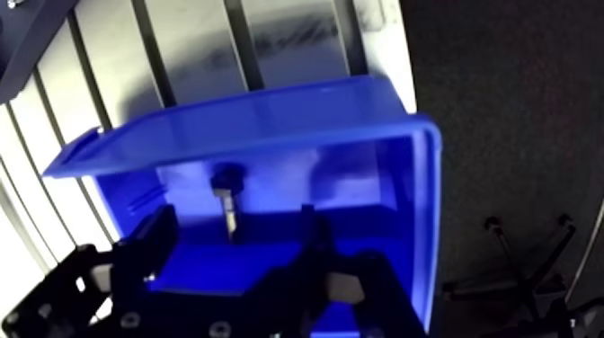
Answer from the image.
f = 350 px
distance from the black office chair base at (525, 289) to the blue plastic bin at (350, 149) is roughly 139 cm
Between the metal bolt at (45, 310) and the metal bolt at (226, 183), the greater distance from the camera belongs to the metal bolt at (226, 183).
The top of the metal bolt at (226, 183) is 2 cm above the table.
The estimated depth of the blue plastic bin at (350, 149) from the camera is 17 cm.
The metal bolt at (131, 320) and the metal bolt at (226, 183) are 10 cm apart.
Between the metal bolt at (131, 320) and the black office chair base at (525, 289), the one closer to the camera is the metal bolt.
